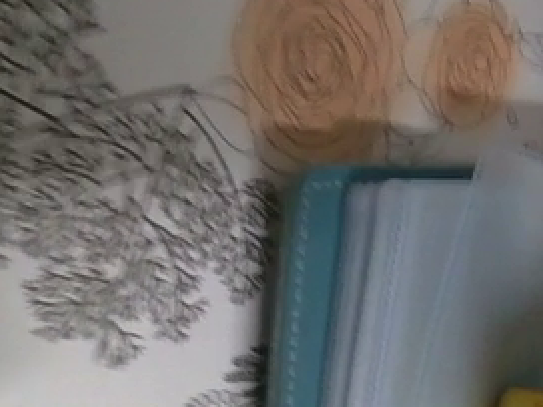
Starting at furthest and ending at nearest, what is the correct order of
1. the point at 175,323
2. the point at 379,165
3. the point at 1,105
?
1. the point at 379,165
2. the point at 175,323
3. the point at 1,105

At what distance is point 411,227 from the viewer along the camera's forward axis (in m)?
0.155

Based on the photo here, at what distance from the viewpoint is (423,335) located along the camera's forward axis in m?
0.163

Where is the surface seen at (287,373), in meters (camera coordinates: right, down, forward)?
(0.003, 0.032, 0.145)

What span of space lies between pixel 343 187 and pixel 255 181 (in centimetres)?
1.7

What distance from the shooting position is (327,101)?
15.1 centimetres

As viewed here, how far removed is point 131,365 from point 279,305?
0.029 metres

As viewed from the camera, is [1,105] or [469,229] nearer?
[1,105]

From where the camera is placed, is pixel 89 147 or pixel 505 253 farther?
pixel 505 253

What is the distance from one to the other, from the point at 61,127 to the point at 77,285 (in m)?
0.025

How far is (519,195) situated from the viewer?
0.178m

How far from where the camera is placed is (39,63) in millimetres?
118

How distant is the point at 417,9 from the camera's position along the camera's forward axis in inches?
6.37

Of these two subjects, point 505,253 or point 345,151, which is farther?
point 505,253

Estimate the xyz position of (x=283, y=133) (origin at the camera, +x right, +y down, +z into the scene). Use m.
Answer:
(0.002, -0.012, 0.146)

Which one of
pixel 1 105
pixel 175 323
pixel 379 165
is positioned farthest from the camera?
pixel 379 165

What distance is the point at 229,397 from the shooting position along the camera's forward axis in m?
0.147

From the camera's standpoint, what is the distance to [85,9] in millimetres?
121

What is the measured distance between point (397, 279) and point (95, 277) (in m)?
0.060

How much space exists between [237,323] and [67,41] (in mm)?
58

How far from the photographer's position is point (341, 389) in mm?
150

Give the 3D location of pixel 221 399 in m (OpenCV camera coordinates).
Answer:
(-0.010, 0.037, 0.146)

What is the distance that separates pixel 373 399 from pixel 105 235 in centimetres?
6.5
